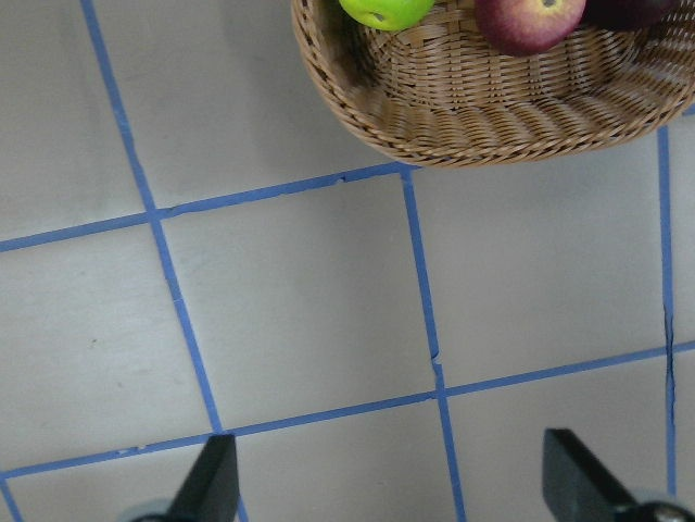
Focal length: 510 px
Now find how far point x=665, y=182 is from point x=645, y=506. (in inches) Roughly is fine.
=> 18 in
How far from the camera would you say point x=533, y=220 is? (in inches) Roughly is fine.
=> 19 in
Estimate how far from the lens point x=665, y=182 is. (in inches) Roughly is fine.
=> 19 in
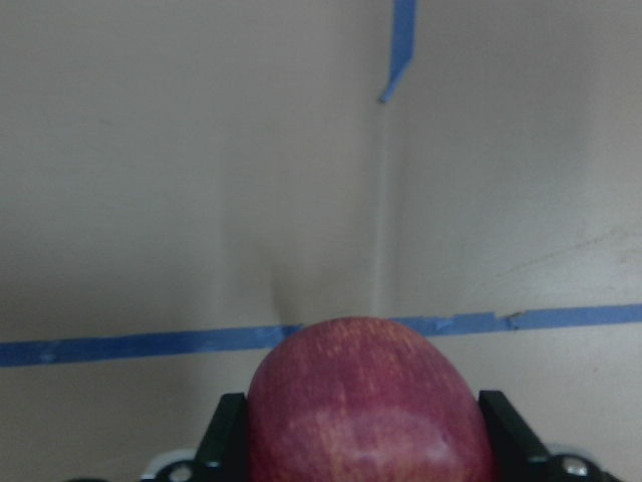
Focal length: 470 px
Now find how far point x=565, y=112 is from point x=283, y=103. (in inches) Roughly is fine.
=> 5 in
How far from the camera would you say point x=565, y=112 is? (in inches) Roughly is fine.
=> 8 in
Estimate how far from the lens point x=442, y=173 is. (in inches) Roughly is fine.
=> 8 in
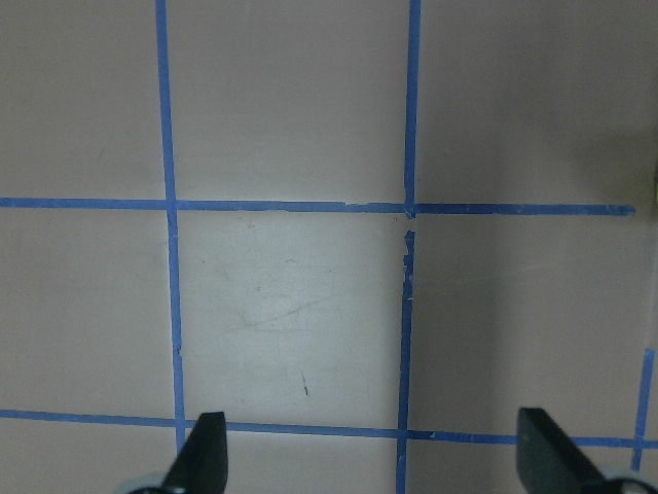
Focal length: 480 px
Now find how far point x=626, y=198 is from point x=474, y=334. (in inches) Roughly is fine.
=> 8 in
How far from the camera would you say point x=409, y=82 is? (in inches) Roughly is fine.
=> 17 in
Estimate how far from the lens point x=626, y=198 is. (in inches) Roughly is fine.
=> 17 in
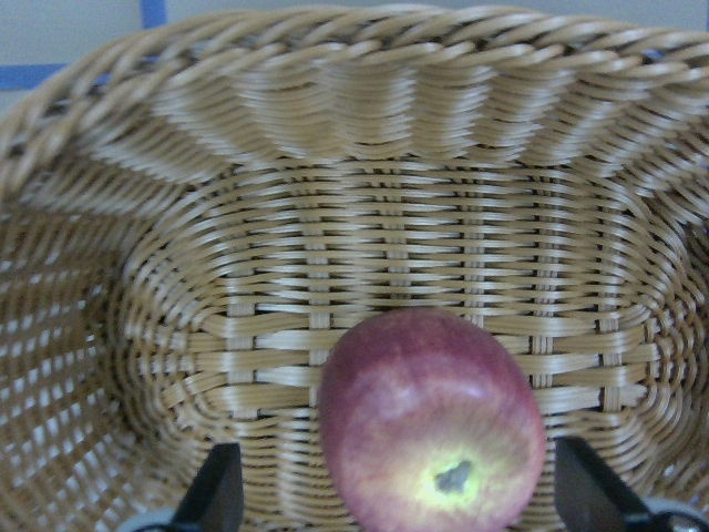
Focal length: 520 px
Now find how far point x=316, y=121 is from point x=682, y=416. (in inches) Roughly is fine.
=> 8 in
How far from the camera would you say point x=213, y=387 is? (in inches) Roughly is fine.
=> 9 in
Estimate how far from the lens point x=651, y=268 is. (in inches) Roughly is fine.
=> 9 in
